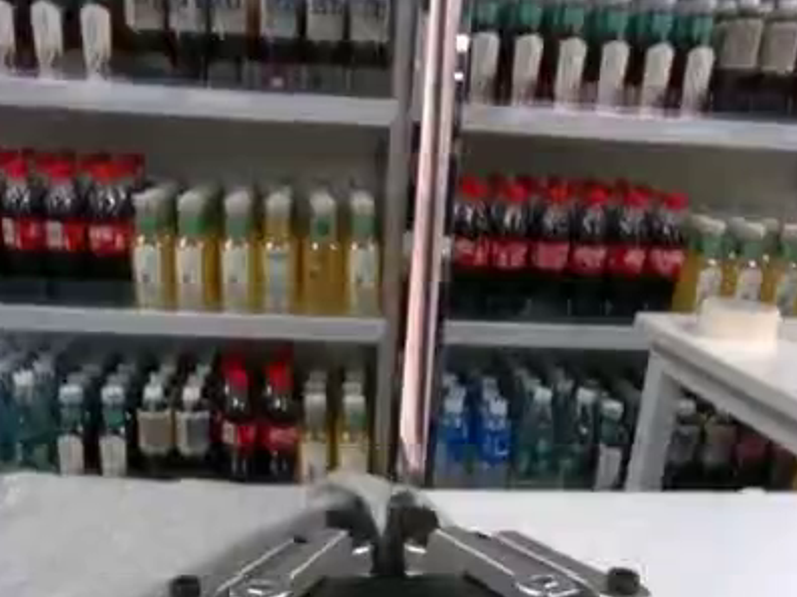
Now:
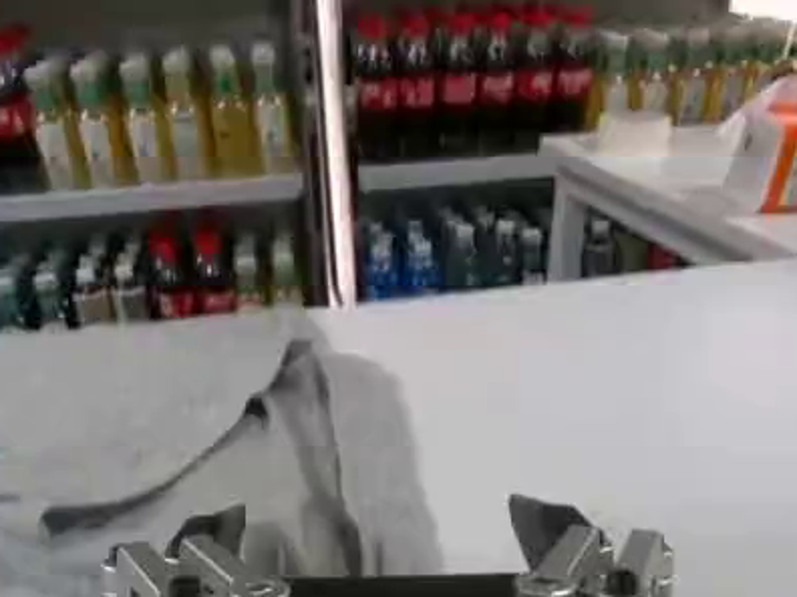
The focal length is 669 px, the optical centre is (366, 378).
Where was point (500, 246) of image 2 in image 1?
[578, 415]
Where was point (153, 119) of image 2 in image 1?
[248, 252]
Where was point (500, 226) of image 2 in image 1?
[580, 394]
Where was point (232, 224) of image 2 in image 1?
[308, 359]
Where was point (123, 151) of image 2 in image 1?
[214, 279]
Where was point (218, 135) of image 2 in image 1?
[307, 274]
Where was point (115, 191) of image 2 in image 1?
[198, 315]
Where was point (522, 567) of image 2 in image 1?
out of view
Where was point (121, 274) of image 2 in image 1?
[189, 396]
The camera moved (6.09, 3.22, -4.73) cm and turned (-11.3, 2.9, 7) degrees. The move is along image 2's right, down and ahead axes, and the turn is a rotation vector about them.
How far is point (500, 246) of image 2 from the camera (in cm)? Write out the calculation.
In image 1: (578, 415)
Lens distortion: small
With the camera's turn undone = (578, 415) rotated by (11.3, -2.9, -7) degrees = (538, 259)
Parallax in x = 538 - 500 = 38 px
Pixels from centre = 538 - 366 = 172 px
Depth = (focal length * move right - pixels from centre * move ahead) / parallax = (669 * 6.09 - 172 * (-4.73)) / 38 = (4074.21 - (-813.56)) / 38 = 4887.77 / 38 = 128.6 cm
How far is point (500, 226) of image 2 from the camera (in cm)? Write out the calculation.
In image 1: (580, 394)
Lens distortion: small
With the camera's turn undone = (580, 394) rotated by (11.3, -2.9, -7) degrees = (539, 237)
Parallax in x = 539 - 500 = 39 px
Pixels from centre = 539 - 366 = 173 px
Depth = (focal length * move right - pixels from centre * move ahead) / parallax = (669 * 6.09 - 173 * (-4.73)) / 39 = (4074.21 - (-818.29)) / 39 = 4892.5 / 39 = 125.4 cm
